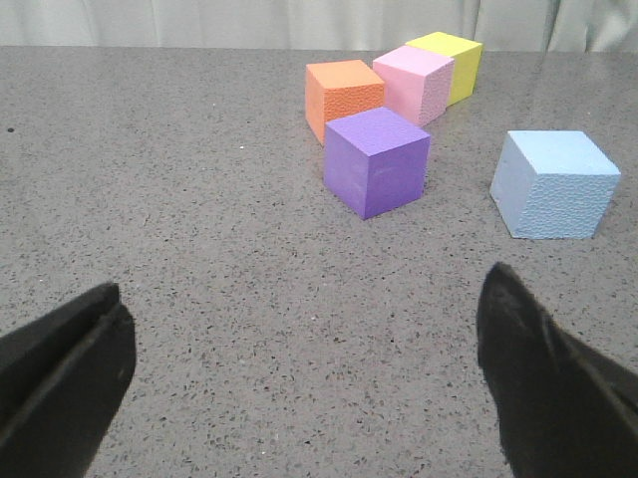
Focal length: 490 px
Would you be wrong to say the pebbled blue block at (554, 183) is in neither the centre nor the right of the picture? Answer: yes
If the photo were rotated 180 degrees, which side of the pebbled blue block at (554, 183) would the purple cube at (375, 153) be on, right or left? Answer: right
